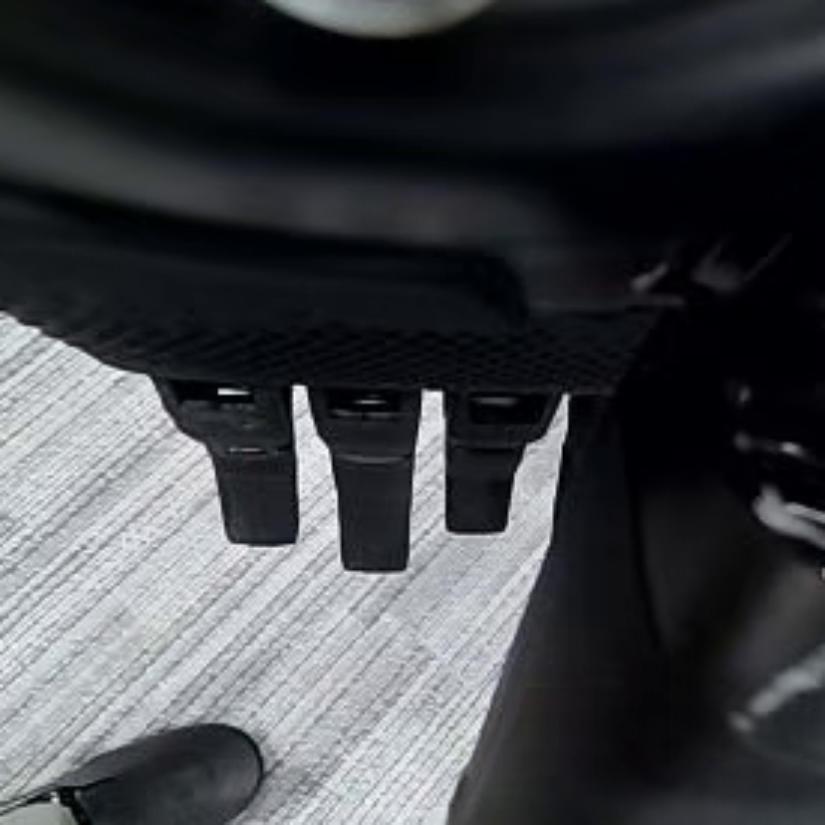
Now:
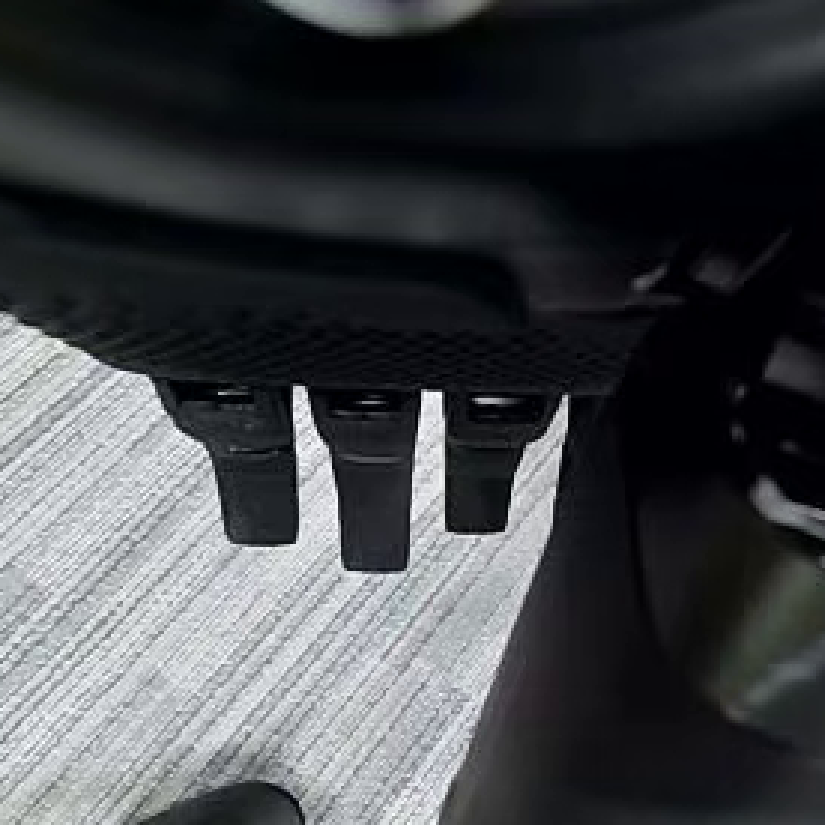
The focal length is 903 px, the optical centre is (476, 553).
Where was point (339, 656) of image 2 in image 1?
[307, 606]
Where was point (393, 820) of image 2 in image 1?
[351, 769]
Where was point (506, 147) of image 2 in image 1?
on the gripper
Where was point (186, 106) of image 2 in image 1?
on the gripper
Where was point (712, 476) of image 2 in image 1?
on the gripper
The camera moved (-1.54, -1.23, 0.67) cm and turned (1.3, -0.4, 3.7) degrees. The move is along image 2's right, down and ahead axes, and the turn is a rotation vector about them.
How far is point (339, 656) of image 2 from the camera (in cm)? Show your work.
Same point in image 1: (307, 606)
Lens distortion: small
Without the rotation = (307, 606) rotated by (-1.3, 0.4, -3.7) degrees = (318, 637)
Disparity in x = 318 - 339 = -21 px
Pixels from centre = 318 - 476 = -158 px
Depth = (focal length × move right - pixels from centre × move ahead) / disparity = (903 × (-1.54) - (-158) × 0.67) / (-21) = (-1390.62 - (-105.86)) / (-21) = -1284.76 / (-21) = 61.2 cm
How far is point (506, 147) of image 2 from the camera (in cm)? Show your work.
Same point in image 1: it moves with the camera, so can't triangulate
Estimated depth ≈ 5.3 cm
